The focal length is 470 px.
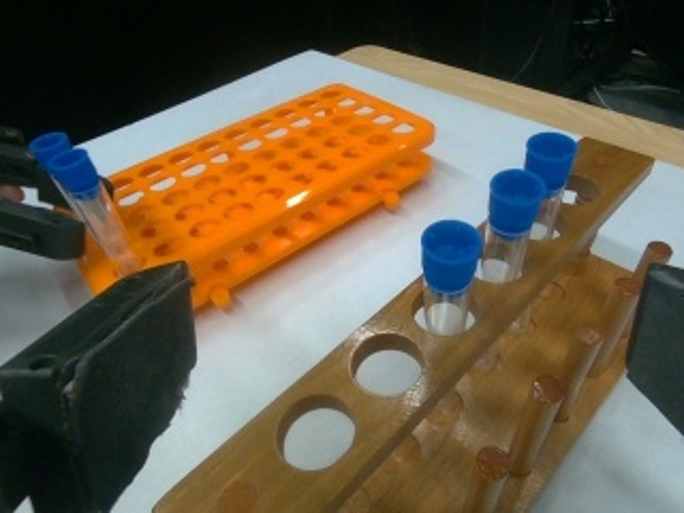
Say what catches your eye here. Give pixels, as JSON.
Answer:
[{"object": "brown wooden rack", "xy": [467, 385]}]

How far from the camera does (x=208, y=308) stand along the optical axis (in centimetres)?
29.2

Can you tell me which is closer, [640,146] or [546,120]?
[640,146]

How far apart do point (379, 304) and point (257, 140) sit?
159 mm

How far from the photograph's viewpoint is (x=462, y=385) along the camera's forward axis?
21.4 centimetres

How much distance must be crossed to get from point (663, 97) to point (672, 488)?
194.4 cm

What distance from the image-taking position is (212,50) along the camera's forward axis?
1.188 meters

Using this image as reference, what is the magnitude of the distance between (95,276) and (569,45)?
1.666 m

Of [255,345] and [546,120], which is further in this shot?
[546,120]

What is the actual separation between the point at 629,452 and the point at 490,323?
0.352ft

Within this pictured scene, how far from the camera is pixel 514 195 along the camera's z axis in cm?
14.4

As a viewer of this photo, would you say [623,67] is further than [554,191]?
Yes

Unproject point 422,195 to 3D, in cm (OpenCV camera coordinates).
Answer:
(6.1, -4.6, 35.0)

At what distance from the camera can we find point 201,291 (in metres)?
0.276

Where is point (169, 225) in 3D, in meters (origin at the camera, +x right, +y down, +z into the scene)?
(-0.101, -0.018, 0.278)

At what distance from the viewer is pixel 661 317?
0.244ft

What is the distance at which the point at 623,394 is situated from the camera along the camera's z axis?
0.215 meters

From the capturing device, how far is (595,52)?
1651mm
